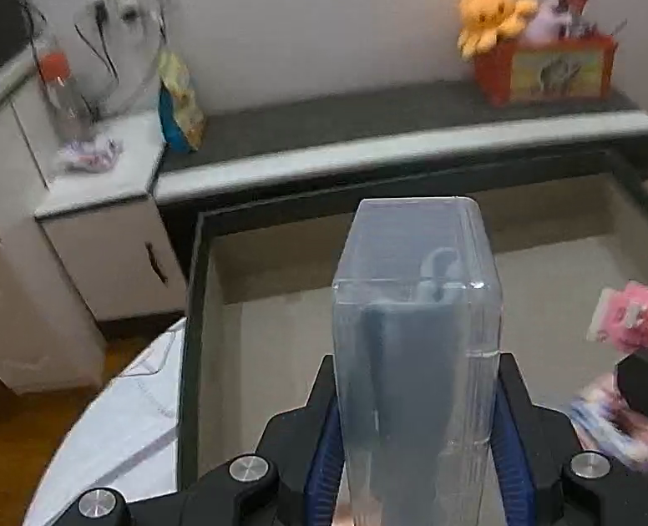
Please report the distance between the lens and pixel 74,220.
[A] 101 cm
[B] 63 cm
A
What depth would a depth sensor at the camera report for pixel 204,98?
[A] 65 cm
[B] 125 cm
B
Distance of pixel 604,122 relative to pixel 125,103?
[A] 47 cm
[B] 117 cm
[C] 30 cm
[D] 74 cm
B
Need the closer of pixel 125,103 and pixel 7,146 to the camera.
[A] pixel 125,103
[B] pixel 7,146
B
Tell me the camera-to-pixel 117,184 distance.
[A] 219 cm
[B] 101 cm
B
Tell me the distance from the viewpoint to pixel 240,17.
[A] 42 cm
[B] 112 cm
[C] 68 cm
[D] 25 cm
B
